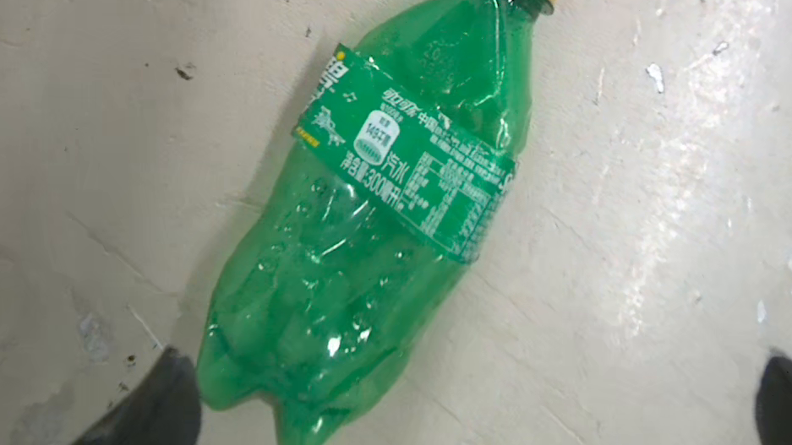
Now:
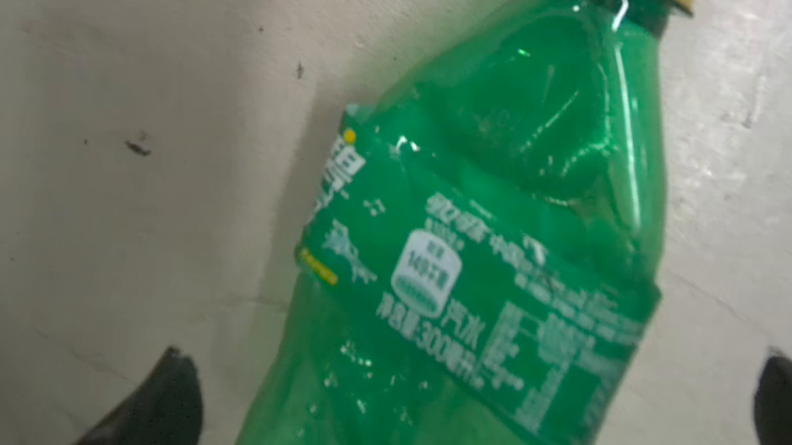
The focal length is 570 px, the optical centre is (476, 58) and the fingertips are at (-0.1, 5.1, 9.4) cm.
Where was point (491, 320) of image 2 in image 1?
[413, 164]
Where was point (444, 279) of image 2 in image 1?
[387, 140]
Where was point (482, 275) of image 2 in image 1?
[410, 137]
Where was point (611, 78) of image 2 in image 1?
[501, 33]
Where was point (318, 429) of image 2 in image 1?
[287, 245]
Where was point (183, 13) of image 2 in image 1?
out of view
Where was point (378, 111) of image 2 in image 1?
[358, 46]
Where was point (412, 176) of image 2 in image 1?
[376, 79]
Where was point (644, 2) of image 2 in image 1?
out of view
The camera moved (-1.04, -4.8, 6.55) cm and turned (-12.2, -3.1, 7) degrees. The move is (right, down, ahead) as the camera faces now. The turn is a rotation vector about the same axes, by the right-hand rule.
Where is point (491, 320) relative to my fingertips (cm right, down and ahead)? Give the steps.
Match in image 1: (413, 164)
Lens distortion: small
Without the rotation = (413, 164) rotated by (12.2, 3.1, -7) degrees = (451, 46)
Disparity in y = 46 - 320 = -274 px
Pixels from centre = 46 - 58 = -12 px
Depth = (focal length · move down - pixels from centre · move ahead) / disparity = (570 · (-4.8) - (-12) · 6.55) / (-274) = (-2736 - (-78.6)) / (-274) = -2657.4 / (-274) = 9.7 cm
Right of the camera ≈ 0.3 cm
Down from the camera ≈ 4.2 cm
Offset = (right, down, depth) - fingertips = (0.3, 4.2, 9.7) - (-0.1, 5.1, 9.4) = (0.4, -0.9, 0.3) cm
Between the fingers? maybe
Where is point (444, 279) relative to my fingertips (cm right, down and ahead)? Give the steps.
Match in image 1: (387, 140)
Lens distortion: small
Without the rotation = (387, 140) rotated by (12.2, 3.1, -7) degrees = (422, 26)
Disparity in y = 26 - 279 = -253 px
Pixels from centre = 26 - 58 = -32 px
Depth = (focal length · move down - pixels from centre · move ahead) / disparity = (570 · (-4.8) - (-32) · 6.55) / (-253) = (-2736 - (-209.6)) / (-253) = -2526.4 / (-253) = 10.0 cm
Right of the camera ≈ -0.6 cm
Down from the camera ≈ 3.6 cm
Offset = (right, down, depth) - fingertips = (-0.6, 3.6, 10.0) - (-0.1, 5.1, 9.4) = (-0.5, -1.5, 0.6) cm
Between the fingers? maybe
